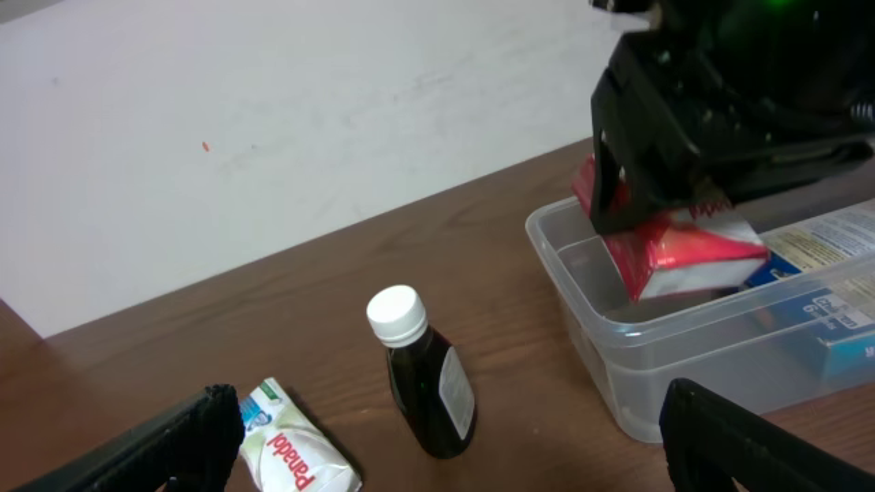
Rotating the picture 90 degrees counterclockwise, which would sit farther right, the white cap at pixel [397, 309] or the dark bottle at pixel [432, 394]?
the dark bottle
Split the photo with one vertical cut so the white packet at pixel [293, 458] and the dark bottle at pixel [432, 394] land in different parts: is the dark bottle at pixel [432, 394] in the right or left part?
right
To bring the dark bottle at pixel [432, 394] into the middle of the view after focusing on the white packet at pixel [293, 458], should I tell the operator to pan right or left?
right
